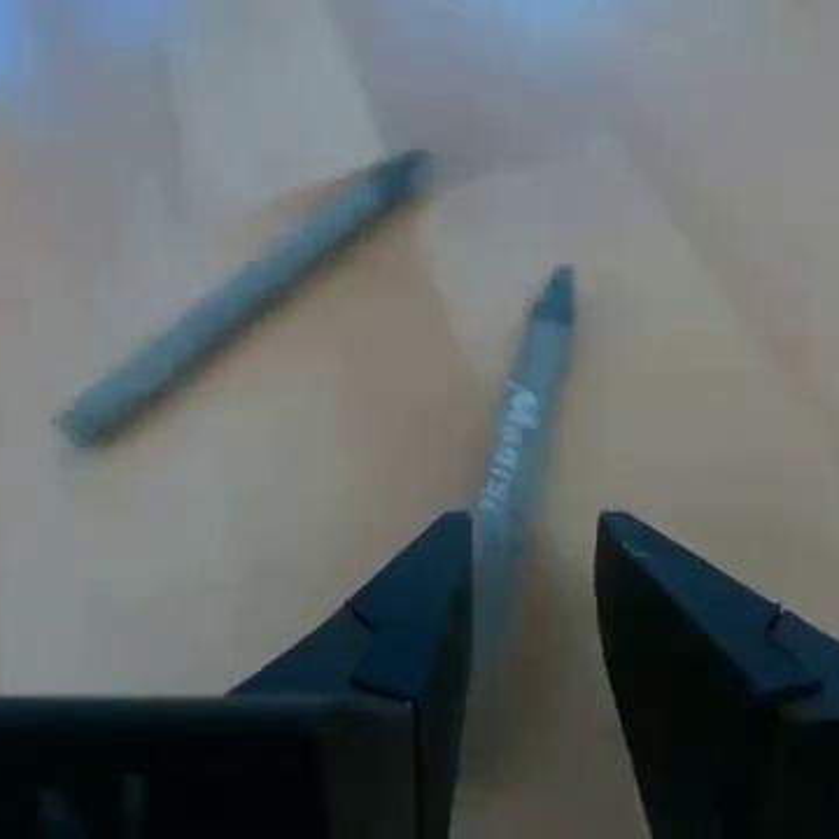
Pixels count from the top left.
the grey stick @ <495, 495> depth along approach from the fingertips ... 0.7 centimeters
